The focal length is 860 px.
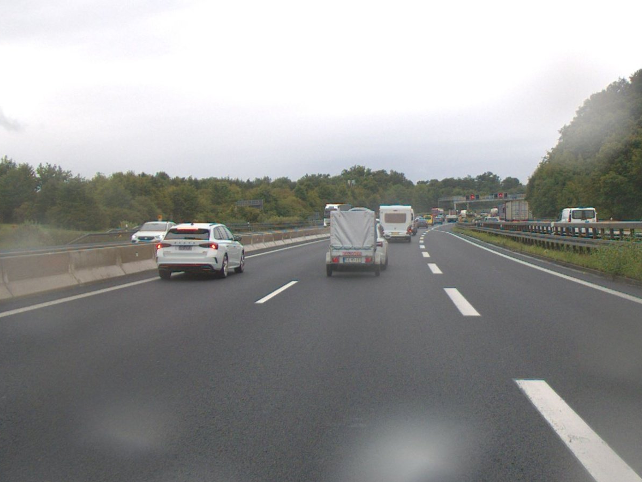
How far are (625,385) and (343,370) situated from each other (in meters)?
2.85

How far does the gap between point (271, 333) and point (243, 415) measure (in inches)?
203

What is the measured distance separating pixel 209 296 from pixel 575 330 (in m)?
8.69

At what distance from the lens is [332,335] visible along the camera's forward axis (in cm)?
1182

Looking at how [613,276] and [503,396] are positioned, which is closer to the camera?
[503,396]

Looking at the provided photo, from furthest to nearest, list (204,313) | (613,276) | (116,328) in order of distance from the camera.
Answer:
(613,276), (204,313), (116,328)

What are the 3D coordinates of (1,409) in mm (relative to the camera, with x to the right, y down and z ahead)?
(-2623, 1326, 7457)

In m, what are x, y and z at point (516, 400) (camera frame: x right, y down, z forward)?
(1.70, 1.32, 7.45)

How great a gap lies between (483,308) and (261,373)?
714cm

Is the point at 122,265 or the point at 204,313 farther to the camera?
the point at 122,265

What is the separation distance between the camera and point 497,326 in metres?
12.7

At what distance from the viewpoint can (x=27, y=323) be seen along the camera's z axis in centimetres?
1393

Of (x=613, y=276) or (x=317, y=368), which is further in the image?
(x=613, y=276)

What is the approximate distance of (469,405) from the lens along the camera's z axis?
733 cm

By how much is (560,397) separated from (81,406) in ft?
13.5

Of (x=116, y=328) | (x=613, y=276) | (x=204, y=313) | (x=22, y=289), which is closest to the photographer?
(x=116, y=328)

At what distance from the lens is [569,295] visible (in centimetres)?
1816

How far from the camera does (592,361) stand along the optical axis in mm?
9487

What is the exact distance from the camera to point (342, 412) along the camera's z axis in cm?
715

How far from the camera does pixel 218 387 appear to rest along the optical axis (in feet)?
27.7

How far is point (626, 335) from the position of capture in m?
11.6

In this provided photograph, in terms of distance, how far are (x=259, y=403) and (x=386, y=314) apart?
24.0 ft

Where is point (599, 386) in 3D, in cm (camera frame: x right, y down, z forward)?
(259, 129, 786)
